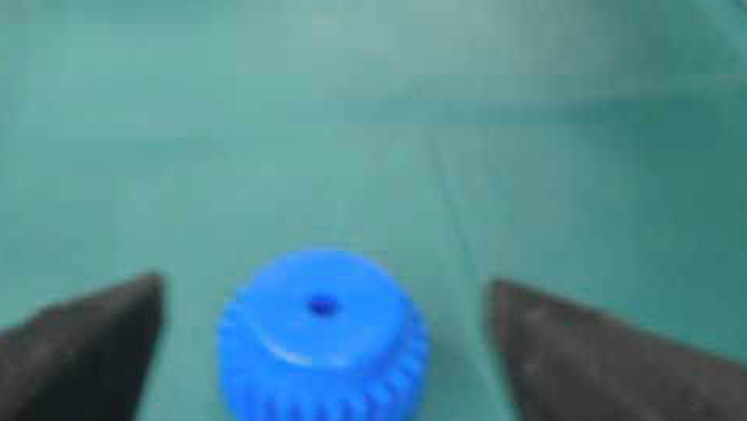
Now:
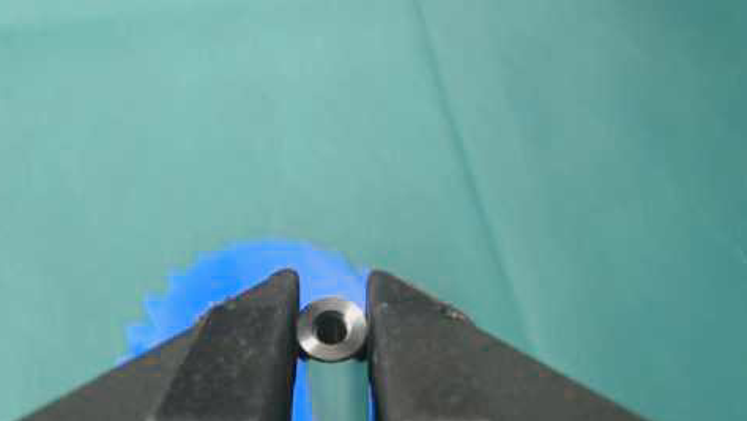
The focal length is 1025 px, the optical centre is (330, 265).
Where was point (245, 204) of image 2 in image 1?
[304, 249]
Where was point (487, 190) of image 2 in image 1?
[475, 247]
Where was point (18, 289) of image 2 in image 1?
hidden
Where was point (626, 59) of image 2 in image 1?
[577, 172]
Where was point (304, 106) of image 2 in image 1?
[348, 192]
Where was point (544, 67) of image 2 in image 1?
[518, 174]
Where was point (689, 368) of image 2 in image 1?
hidden
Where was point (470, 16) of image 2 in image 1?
[467, 141]
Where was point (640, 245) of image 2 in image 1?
[582, 285]
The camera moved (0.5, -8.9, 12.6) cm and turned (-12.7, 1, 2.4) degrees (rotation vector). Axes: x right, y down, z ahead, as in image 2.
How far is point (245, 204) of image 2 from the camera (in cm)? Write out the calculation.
In image 1: (304, 249)
Lens distortion: small
Corrected for the turn = (304, 249) rotated by (12.7, -1, -2.4) degrees = (279, 19)
Shift in y = 19 − 204 = -185 px
Pixels from centre = 19 − 265 = -246 px
Depth = (focal length × move down − pixels from centre × move ahead) ÷ shift = (1025 × (-8.9) − (-246) × 12.6) ÷ (-185) = (-9122.5 − (-3099.6)) ÷ (-185) = -6022.9 ÷ (-185) = 32.6 cm
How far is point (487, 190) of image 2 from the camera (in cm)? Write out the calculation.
In image 1: (475, 247)
Lens distortion: small
Corrected for the turn = (475, 247) rotated by (12.7, -1, -2.4) degrees = (455, 9)
Shift in y = 9 − 190 = -181 px
Pixels from centre = 9 − 265 = -256 px
Depth = (focal length × move down − pixels from centre × move ahead) ÷ shift = (1025 × (-8.9) − (-256) × 12.6) ÷ (-181) = (-9122.5 − (-3225.6)) ÷ (-181) = -5896.9 ÷ (-181) = 32.6 cm
